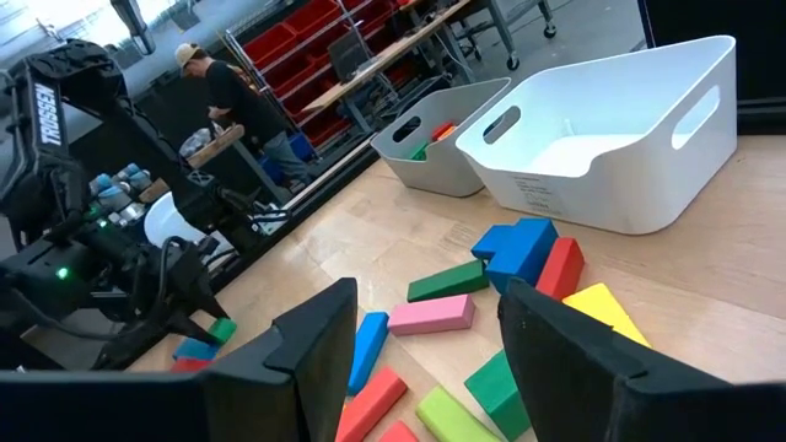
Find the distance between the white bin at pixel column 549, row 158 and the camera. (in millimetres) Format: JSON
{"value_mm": 430}
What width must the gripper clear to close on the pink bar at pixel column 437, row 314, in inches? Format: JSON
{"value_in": 1}
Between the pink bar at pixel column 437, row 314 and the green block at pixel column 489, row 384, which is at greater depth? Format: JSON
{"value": "pink bar"}
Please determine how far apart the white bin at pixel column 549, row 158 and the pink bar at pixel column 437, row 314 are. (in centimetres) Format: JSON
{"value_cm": 22}
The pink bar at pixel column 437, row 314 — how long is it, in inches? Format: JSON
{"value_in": 3}
